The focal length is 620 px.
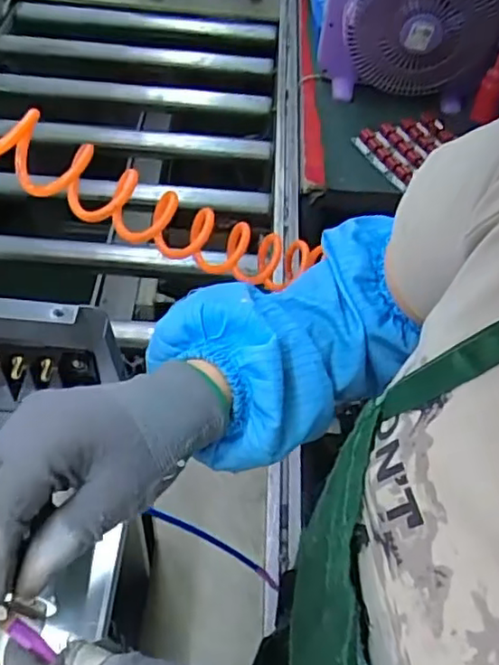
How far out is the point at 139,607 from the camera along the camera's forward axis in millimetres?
607

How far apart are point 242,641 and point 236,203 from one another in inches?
25.49

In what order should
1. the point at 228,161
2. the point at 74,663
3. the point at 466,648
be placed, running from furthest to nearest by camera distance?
the point at 228,161, the point at 74,663, the point at 466,648

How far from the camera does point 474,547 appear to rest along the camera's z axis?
234mm

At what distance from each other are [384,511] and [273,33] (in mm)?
1358

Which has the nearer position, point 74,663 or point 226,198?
point 74,663

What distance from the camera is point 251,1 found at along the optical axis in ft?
4.61

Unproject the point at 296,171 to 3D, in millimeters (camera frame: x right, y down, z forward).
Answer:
(81, -282, 1084)

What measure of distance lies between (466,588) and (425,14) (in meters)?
0.99

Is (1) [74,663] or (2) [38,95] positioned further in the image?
(2) [38,95]

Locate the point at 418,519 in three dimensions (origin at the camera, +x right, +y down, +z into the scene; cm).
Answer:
(6.9, 7.6, 25.4)

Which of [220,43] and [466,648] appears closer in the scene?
[466,648]

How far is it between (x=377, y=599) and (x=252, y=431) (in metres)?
0.11

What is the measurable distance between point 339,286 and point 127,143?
33.05 inches

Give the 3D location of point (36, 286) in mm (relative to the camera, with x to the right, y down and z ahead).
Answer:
(-326, -70, 955)

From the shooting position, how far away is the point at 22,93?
3.966 ft

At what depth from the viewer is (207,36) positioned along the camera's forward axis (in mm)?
1374

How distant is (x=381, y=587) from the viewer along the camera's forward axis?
0.854ft

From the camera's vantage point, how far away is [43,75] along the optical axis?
3.947ft

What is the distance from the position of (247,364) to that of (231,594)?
39.3cm

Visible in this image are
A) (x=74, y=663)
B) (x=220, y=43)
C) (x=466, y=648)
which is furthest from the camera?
(x=220, y=43)

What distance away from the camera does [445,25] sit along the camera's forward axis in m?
1.01

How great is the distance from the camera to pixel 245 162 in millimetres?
1163
